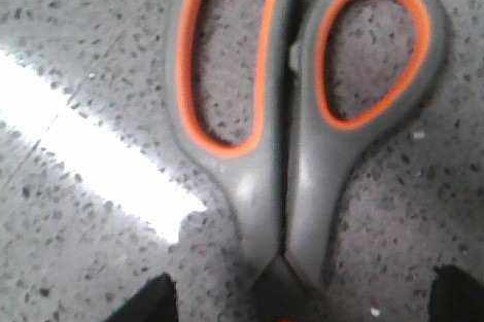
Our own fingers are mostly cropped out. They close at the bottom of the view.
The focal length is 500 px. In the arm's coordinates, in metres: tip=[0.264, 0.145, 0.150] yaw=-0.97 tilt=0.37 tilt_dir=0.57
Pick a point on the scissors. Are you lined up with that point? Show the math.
Scissors: pixel (280, 178)
Spot straight below the gripper: (309, 282)
Gap right in the image ≈ -0.008 m
Gap up in the image ≈ 0.031 m
Image right, in the arm's axes = (cos(yaw), sin(yaw)) = (cos(-0.97), sin(-0.97)) = (0.565, -0.825)
Image up, in the arm's axes = (-sin(yaw), cos(yaw)) = (0.825, 0.565)
Move = gap right × image right + gap up × image up = -0.008 × (0.565, -0.825) + 0.031 × (0.825, 0.565) = (0.021, 0.024) m
Goal = tip + move = (0.264, 0.145) + (0.021, 0.024) = (0.285, 0.169) m
Length of the move = √(0.021² + 0.024²) = 0.032 m
Lined up (within 0.02 m)? 0.032 ≥ 0.02, so no
